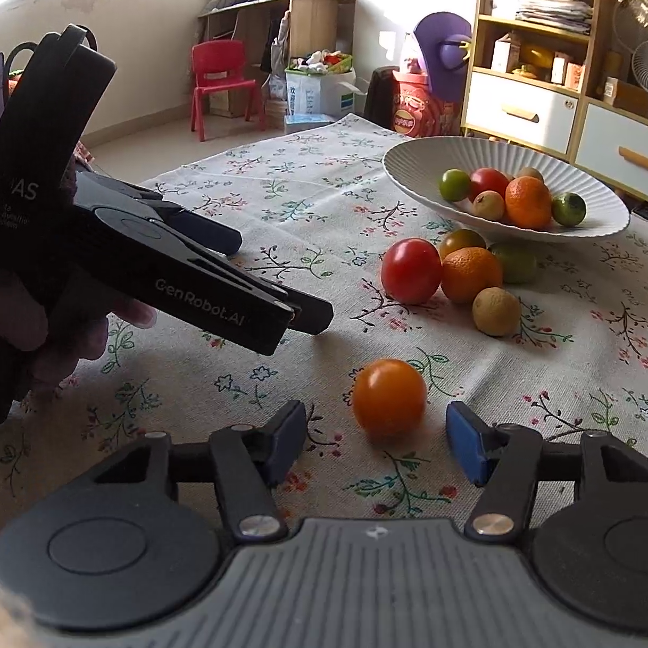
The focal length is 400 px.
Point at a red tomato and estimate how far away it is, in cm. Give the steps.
Location: (412, 272)
Edge pixels: (411, 238), (411, 304)
Size in the image = 304 − 238 = 66 px
Physical size ≈ 3.6 cm
Depth = focal length × physical size ÷ size in the image = 400 × 3.6 ÷ 66 = 21.8 cm
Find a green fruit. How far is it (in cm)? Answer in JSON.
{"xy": [568, 207], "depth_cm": 26.2}
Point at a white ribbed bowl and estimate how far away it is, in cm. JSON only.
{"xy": [415, 164], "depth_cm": 32.9}
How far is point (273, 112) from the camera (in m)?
1.710
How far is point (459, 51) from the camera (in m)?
1.090
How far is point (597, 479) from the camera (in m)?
0.063
